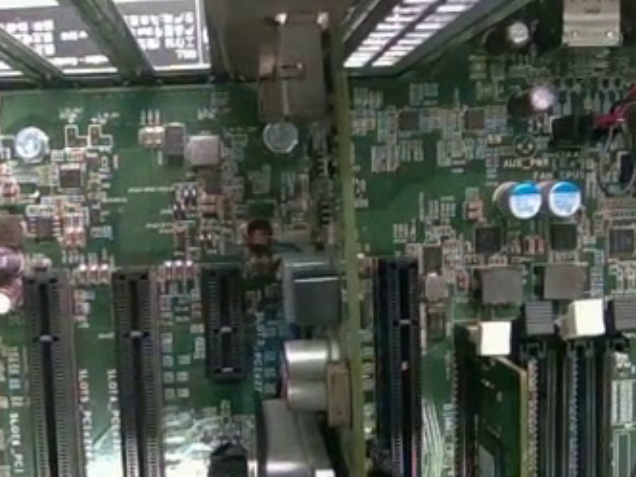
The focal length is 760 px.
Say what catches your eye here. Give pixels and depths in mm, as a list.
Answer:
- green motherboard (131, 217): 175 mm
- gpu (324, 353): 124 mm

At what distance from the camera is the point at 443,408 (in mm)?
188

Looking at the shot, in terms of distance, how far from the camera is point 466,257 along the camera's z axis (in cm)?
18.6

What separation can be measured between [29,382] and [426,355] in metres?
0.095

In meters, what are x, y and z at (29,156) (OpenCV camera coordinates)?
(-0.067, -0.019, 0.170)

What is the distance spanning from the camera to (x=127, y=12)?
0.574 ft

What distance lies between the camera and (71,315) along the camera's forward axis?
0.174 metres

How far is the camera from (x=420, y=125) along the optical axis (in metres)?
0.182

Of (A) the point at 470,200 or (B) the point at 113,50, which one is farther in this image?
(A) the point at 470,200

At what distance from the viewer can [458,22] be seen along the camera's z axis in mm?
128

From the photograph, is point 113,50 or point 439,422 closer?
point 113,50

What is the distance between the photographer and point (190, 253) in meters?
0.178

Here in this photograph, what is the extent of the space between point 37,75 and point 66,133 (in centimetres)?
1.6

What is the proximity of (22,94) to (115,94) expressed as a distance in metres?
0.022

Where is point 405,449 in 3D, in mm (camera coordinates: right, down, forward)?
(20, 50, 179)

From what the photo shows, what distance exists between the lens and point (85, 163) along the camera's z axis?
0.569 feet

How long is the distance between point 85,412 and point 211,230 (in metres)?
0.053
